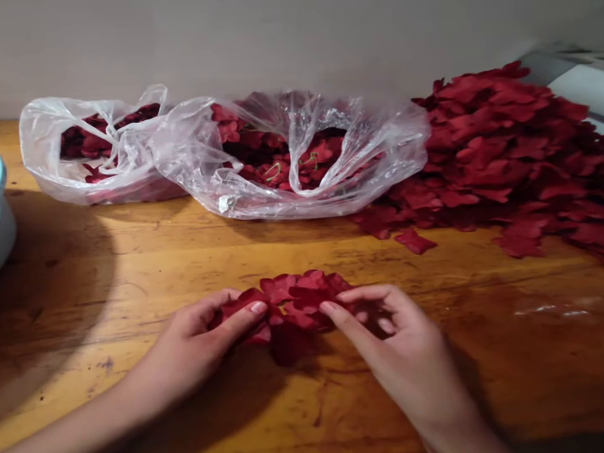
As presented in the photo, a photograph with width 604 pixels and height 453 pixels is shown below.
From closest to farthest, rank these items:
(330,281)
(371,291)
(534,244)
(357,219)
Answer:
(371,291), (330,281), (357,219), (534,244)

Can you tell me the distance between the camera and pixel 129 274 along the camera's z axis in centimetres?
24.4

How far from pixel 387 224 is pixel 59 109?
0.449 metres

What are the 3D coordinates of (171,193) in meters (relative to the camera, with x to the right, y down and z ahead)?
(-0.174, -0.060, 0.334)

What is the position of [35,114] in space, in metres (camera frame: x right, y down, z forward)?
(-0.317, -0.184, 0.250)

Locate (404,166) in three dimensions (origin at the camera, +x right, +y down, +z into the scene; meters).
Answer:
(0.106, -0.087, 0.354)

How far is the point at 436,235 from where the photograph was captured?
1.304ft

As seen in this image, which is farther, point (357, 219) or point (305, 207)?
point (357, 219)

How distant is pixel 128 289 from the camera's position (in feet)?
0.760

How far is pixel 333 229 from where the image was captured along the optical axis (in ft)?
1.207

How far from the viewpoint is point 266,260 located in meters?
0.303

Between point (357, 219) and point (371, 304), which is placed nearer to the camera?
point (371, 304)

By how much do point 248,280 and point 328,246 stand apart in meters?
0.114

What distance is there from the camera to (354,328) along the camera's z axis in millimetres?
213

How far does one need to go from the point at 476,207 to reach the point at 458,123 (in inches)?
5.50

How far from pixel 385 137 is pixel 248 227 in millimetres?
200

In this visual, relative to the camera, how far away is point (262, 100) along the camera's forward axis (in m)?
0.370

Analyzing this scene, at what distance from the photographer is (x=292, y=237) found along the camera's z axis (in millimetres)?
341

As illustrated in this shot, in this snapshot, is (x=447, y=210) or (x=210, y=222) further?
(x=447, y=210)

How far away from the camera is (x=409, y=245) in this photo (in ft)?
1.216

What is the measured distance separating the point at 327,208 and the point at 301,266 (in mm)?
91

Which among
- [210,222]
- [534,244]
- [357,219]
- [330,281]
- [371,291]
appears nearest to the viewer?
[371,291]

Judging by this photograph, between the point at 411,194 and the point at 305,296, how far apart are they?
24.0 cm
